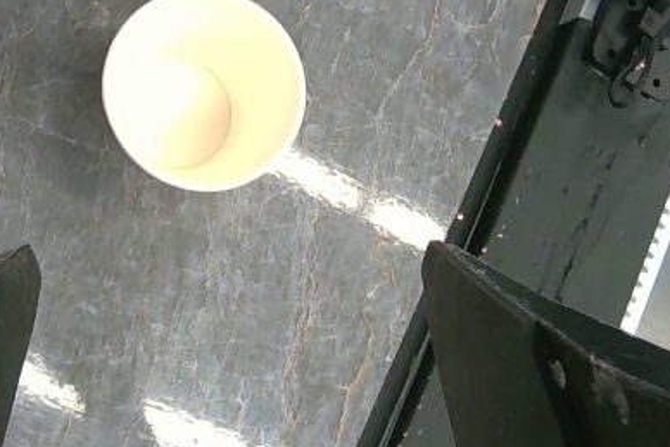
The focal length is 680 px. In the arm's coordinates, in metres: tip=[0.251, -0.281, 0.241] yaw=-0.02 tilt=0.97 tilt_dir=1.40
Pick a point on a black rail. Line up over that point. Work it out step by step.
Black rail: at (589, 185)
Where the gripper would land: (146, 243)
Error right in the image ≈ 0.289 m
Error up in the image ≈ 0.034 m
Image right, in the arm's axes = (cos(yaw), sin(yaw)) = (cos(-0.02), sin(-0.02)) = (1.000, -0.020)
Image up, in the arm's axes = (-sin(yaw), cos(yaw)) = (0.020, 1.000)
Move = error right × image right + error up × image up = 0.289 × (1.000, -0.020) + 0.034 × (0.020, 1.000) = (0.290, 0.028) m
Target = tip + move = (0.251, -0.281) + (0.290, 0.028) = (0.541, -0.253) m
Distance to move = √(0.290² + 0.028²) = 0.291 m
Lined up before the move (within 0.02 m)? 0.291 ≥ 0.02, so no
